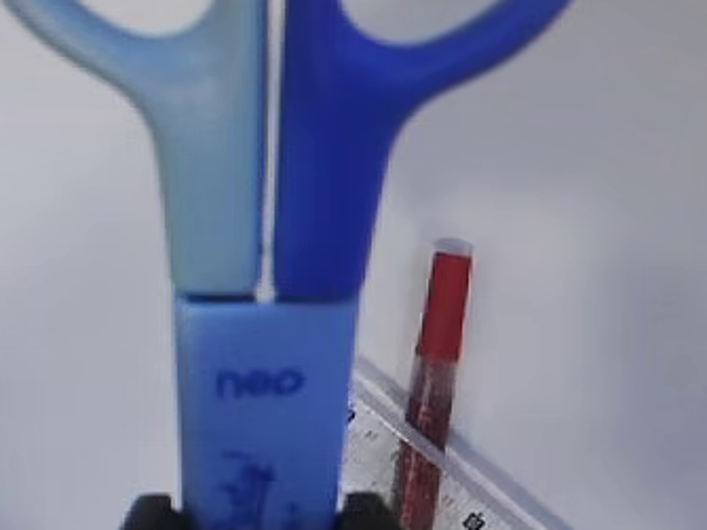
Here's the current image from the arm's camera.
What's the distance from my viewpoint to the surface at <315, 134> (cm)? Maybe 9.0 cm.
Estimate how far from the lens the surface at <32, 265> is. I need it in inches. Looks like 13.1 in.
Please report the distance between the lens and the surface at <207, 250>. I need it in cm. It's 9.5 cm away.
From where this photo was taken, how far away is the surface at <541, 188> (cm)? Depth: 32.8 cm.
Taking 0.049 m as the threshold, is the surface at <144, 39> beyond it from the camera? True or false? True
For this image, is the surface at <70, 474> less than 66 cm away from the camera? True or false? True
